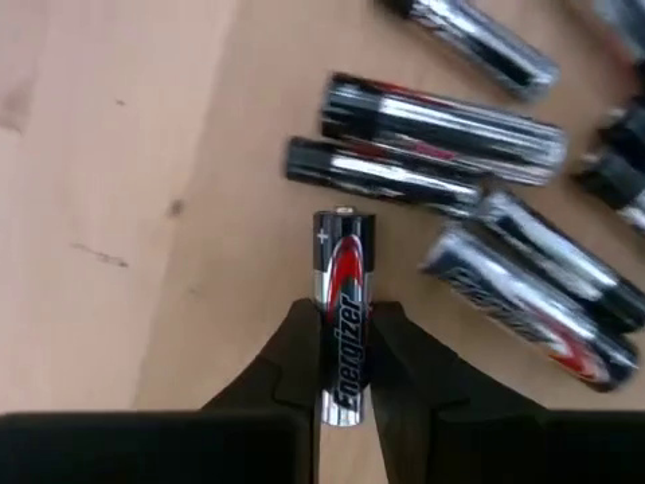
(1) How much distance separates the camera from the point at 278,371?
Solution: 2.7 in, roughly.
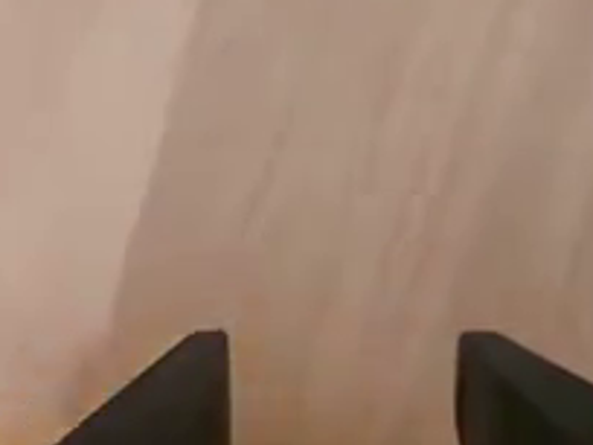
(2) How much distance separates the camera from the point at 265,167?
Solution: 8.2 in, roughly.
